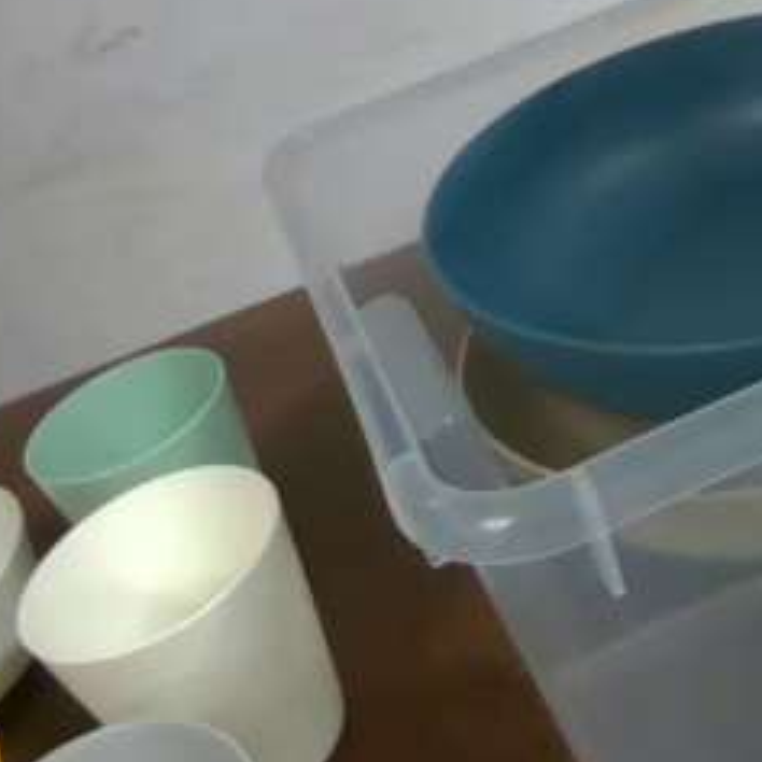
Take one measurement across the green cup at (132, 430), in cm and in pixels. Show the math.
Real size: about 8.1 cm
Endpoints: (24, 464), (234, 400)
Apparent size = sqrt((234 - 24)^2 + (464 - 400)^2) = 220 px
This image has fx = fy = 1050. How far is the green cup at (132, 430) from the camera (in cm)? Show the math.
Depth = focal length * real size / apparent size = 1050 * 8.1 / 220 = 38.7 cm
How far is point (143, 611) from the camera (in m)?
0.323
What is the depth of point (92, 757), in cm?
23.5
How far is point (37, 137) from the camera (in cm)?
56.4
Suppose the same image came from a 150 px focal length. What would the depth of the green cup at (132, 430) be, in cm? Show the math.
Depth = focal length * real size / apparent size = 150 * 8.1 / 220 = 5.5 cm
